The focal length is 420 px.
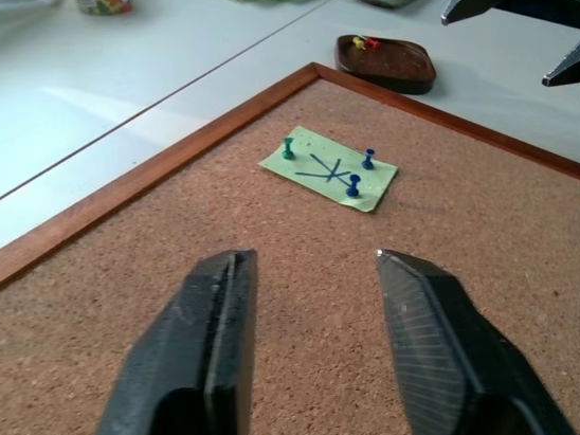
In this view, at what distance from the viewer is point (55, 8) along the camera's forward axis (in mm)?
436

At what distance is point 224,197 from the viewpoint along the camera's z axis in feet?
0.777

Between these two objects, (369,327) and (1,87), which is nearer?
(369,327)

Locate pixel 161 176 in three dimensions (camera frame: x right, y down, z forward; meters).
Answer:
(-0.075, -0.024, 0.241)

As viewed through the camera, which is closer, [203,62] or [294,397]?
[294,397]

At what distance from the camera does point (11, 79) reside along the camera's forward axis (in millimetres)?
328

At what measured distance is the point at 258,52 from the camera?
1.297 feet

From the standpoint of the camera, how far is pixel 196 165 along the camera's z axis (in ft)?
0.840

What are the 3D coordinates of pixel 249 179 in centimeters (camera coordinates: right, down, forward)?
(-2.5, -2.3, 25.1)

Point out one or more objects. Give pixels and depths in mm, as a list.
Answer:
- reddish-brown tray (398, 80): 363 mm

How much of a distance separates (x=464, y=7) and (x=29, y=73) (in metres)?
0.330

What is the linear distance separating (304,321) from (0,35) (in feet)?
1.323

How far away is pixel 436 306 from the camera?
7.3cm

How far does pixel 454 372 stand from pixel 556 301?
0.180m

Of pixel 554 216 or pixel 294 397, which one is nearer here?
pixel 294 397

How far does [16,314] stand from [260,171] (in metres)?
0.149

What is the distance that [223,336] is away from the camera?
65 millimetres

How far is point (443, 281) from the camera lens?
8.0 cm
